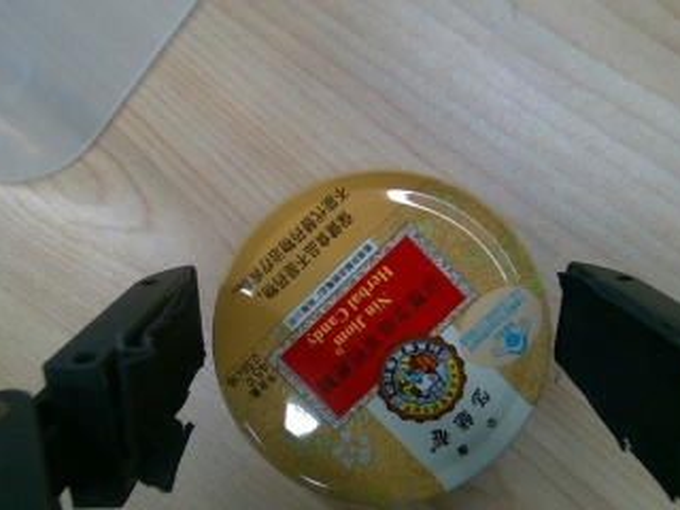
### What does the red label measure lengthwise (cm)?
About 3.5 cm.

### Looking at this photo, what's the depth of the round candy tin (cm)?
Roughly 9.3 cm from the viewpoint.

### Verify: width of the red label > 3 cm? Write 1 for yes and 0 for no.
0

